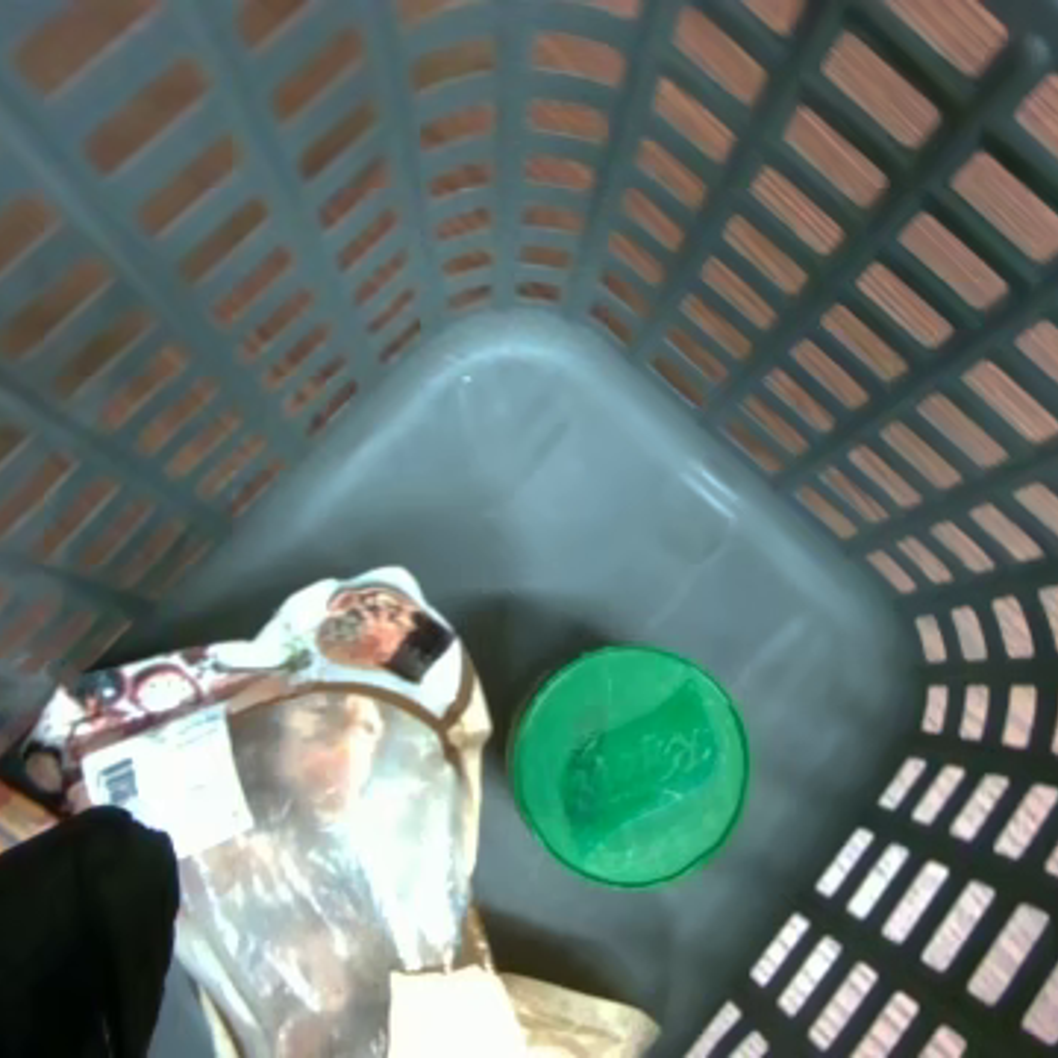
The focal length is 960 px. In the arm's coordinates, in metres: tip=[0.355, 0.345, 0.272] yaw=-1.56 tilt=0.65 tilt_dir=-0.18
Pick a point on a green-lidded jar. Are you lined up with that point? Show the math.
Green-lidded jar: pixel (630, 762)
Spot straight below the gripper: (519, 766)
Gap right in the picture ≈ 0.030 m
Gap up in the picture ≈ 0.002 m
Picture right, in the arm's axes = (cos(yaw), sin(yaw)) = (cos(-1.56), sin(-1.56)) = (0.011, -1.000)
Picture up, in the arm's axes = (-sin(yaw), cos(yaw)) = (1.000, 0.011)
Move = gap right × picture right + gap up × picture up = 0.030 × (0.011, -1.000) + 0.002 × (1.000, 0.011) = (0.002, -0.030) m
New position = tip + move = (0.355, 0.345) + (0.002, -0.030) = (0.357, 0.315) m
Distance to move = √(0.002² + (-0.030)²) = 0.030 m
Lined up (within 0.02 m)? 0.030 ≥ 0.02, so no
